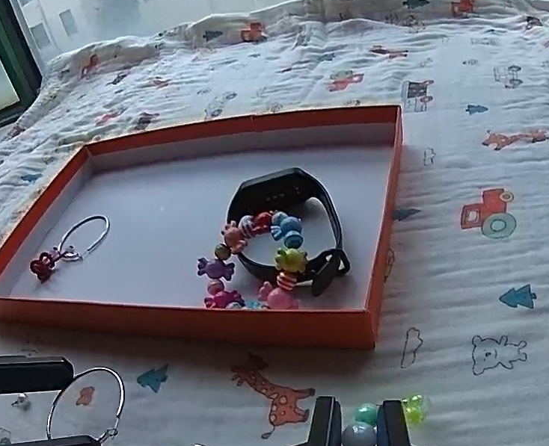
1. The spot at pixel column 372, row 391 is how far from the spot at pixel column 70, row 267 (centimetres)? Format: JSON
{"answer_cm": 24.8}
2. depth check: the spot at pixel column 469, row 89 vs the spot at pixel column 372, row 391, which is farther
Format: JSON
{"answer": "spot at pixel column 469, row 89"}
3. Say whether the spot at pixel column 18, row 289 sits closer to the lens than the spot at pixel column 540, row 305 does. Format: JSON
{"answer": false}
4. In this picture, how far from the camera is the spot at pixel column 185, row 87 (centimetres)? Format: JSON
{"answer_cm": 52.7}
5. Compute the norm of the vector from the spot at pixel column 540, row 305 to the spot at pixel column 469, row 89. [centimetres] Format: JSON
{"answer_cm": 24.6}
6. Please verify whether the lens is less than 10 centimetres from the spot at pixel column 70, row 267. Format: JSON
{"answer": false}
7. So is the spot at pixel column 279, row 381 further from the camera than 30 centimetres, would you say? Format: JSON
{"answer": false}
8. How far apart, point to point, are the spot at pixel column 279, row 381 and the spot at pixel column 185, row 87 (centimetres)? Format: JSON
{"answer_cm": 41.2}
